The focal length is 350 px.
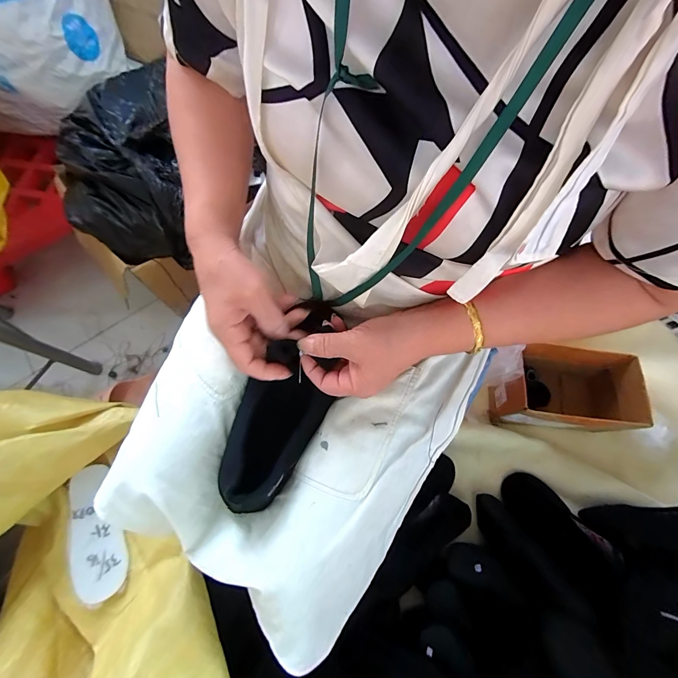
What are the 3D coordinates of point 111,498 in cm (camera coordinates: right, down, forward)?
(-22.2, 15.6, 33.8)

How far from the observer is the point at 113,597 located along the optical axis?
531 millimetres

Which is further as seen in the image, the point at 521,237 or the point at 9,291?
the point at 9,291

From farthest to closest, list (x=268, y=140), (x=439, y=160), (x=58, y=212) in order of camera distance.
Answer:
(x=58, y=212)
(x=268, y=140)
(x=439, y=160)

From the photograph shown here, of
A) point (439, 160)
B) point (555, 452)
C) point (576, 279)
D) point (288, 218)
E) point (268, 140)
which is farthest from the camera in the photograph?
point (555, 452)

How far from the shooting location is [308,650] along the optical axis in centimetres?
31.1

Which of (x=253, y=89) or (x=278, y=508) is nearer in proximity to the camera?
(x=253, y=89)

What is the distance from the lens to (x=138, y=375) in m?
0.832

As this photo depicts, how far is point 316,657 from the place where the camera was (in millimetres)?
317

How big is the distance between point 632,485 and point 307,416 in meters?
0.718

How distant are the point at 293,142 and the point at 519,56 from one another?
0.471 ft

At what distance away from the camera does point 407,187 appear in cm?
21.1

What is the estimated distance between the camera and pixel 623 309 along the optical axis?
0.274 meters

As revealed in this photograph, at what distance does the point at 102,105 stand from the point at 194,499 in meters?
0.671

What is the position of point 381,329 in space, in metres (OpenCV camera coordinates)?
(0.038, -0.009, 0.309)

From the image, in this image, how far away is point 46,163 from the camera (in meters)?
0.896

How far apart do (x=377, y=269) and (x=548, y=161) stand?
0.121 metres

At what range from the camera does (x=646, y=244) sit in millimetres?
227

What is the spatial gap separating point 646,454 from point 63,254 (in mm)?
1445

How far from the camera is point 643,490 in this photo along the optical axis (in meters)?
0.668

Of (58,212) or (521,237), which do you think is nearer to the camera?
(521,237)

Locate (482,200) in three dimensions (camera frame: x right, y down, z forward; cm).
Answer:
(7.9, -7.6, 19.2)

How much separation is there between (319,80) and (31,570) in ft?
2.644
